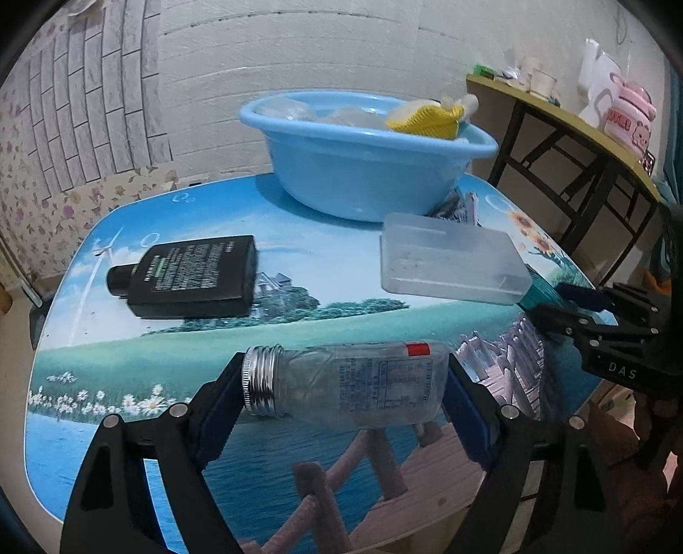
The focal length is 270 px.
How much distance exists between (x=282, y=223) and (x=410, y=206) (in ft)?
0.373

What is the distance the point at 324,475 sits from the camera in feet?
0.319

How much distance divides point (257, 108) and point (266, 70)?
18.86 inches

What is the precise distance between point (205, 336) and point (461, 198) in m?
0.244

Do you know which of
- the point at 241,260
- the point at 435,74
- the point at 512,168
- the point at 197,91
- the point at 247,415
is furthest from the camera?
the point at 512,168

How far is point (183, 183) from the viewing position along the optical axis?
0.680 m

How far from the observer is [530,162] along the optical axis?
623 millimetres

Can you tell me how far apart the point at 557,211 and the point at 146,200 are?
1775 millimetres

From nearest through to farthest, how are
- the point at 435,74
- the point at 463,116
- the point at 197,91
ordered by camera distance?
the point at 463,116, the point at 197,91, the point at 435,74

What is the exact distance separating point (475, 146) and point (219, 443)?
22.2cm

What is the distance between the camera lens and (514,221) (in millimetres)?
285

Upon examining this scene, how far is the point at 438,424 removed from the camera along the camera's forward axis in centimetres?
11.7

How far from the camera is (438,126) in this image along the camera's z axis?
208 millimetres

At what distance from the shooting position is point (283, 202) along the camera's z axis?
10.04 inches

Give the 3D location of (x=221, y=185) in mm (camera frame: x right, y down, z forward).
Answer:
(-145, -112, 283)

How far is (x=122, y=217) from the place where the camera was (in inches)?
9.33

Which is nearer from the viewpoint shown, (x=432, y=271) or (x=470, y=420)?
(x=470, y=420)

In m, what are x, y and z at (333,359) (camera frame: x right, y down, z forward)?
(-0.003, 0.030, 0.092)

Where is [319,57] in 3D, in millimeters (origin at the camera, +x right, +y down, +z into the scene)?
(-57, -574, 511)

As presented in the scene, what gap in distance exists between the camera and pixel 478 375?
137mm

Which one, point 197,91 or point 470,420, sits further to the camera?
point 197,91

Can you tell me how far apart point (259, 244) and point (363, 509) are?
19.7 cm

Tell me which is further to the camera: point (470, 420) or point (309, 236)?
point (309, 236)
